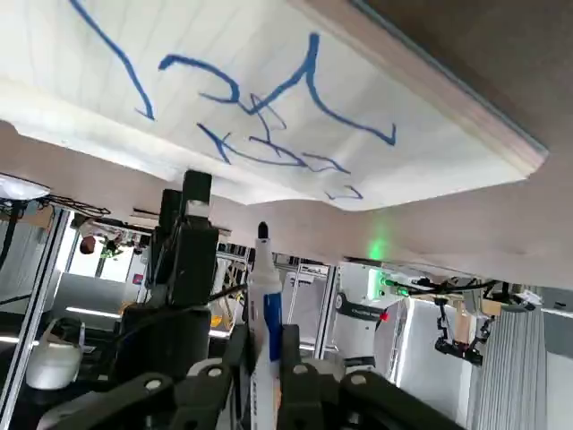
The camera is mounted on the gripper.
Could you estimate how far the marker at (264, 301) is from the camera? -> The camera is 14.1 cm from the marker at (264, 301).
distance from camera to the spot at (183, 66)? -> I'd say 11.8 cm.
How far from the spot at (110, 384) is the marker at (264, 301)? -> It's about 17.3 cm.
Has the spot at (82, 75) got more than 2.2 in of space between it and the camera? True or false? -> True.
